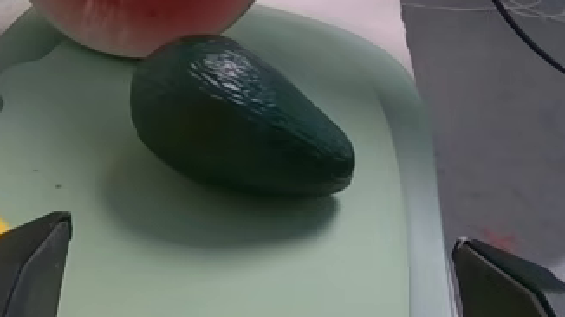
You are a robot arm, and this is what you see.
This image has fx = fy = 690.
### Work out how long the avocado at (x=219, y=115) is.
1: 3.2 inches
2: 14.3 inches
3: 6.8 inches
1

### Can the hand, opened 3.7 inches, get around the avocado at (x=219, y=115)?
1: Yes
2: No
1

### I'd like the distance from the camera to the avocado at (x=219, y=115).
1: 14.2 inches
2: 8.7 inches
2

